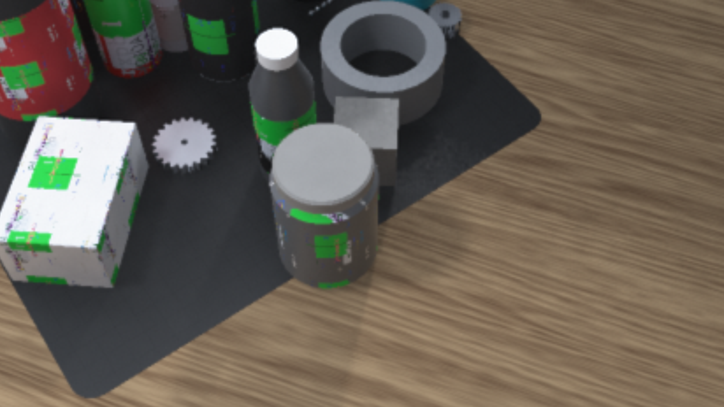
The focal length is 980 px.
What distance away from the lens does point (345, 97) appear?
813mm

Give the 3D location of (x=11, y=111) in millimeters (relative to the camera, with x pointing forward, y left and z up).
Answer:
(810, 285, 76)

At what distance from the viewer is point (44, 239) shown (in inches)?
28.75

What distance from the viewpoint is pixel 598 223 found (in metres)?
0.804

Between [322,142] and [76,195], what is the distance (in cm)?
19.6

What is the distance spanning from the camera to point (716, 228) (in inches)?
31.49

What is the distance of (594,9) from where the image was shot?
3.088 ft

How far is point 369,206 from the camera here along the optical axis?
0.704 meters

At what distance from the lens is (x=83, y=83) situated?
825 millimetres

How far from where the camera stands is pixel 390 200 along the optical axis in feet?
2.685

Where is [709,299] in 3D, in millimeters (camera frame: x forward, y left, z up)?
(764, -272, -75)
